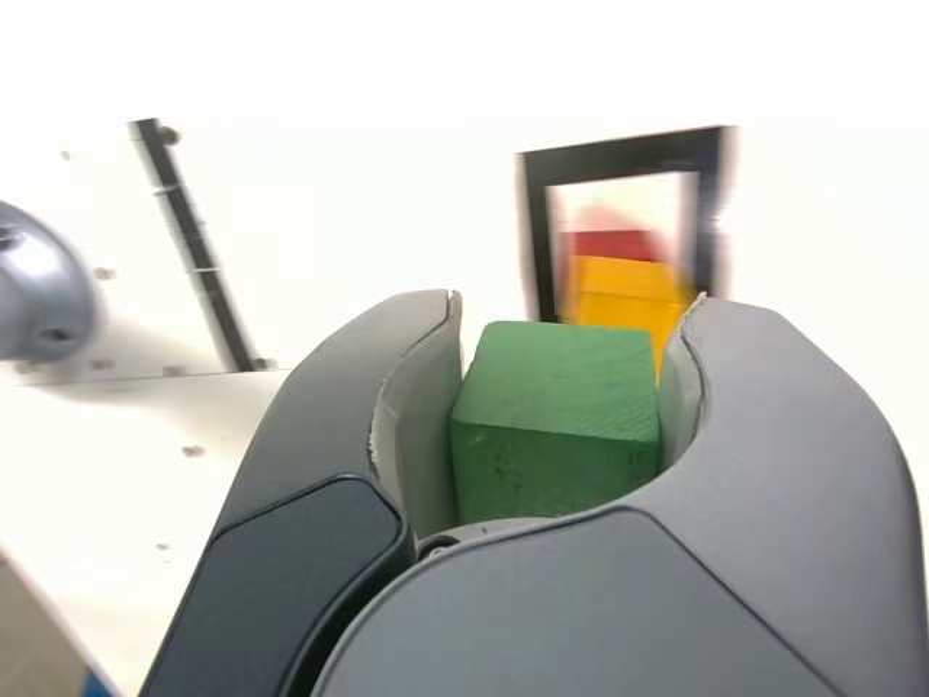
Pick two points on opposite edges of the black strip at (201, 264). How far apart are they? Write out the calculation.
Physical span ≈ 14.9 cm
Opposite edges: (142, 120), (246, 371)
Span in pixels = √((246 - 142)² + (371 - 120)²) = 272 px
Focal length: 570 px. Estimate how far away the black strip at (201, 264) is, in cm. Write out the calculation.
Distance = focal length × physical span / span in pixels = 570 × 14.9 / 272 = 31.2 cm
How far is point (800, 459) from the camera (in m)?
0.065
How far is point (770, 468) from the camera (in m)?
0.064
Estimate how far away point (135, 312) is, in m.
0.343
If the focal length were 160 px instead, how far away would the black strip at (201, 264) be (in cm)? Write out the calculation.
Distance = focal length × physical span / span in pixels = 160 × 14.9 / 272 = 8.8 cm
